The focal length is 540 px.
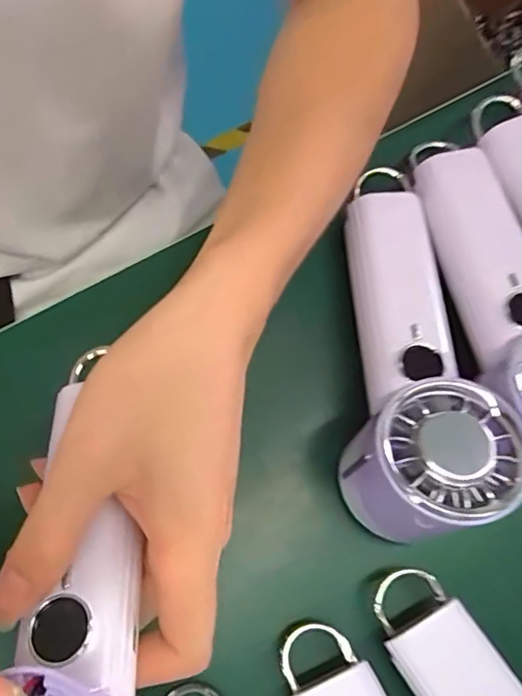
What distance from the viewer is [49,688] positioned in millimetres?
133

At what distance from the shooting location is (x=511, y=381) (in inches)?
9.85

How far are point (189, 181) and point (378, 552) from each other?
30.1 centimetres

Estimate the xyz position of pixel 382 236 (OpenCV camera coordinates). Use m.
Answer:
(0.058, -0.053, 0.301)

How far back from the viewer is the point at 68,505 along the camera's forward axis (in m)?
0.157

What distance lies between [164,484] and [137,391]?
3.2 centimetres

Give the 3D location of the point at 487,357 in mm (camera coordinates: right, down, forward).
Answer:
(105, 9, 284)

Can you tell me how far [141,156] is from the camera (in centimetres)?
35.1

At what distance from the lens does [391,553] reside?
0.273 meters

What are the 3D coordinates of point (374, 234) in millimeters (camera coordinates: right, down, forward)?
(54, -54, 301)

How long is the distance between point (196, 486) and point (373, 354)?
0.140 m

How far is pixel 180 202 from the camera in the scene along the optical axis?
0.425 metres

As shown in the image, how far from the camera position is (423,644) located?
244mm

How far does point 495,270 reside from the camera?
29.8 centimetres

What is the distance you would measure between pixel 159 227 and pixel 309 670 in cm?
31.7

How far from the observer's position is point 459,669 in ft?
0.786

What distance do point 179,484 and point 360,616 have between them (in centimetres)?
16.0

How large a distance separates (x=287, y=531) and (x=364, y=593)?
5.0 cm
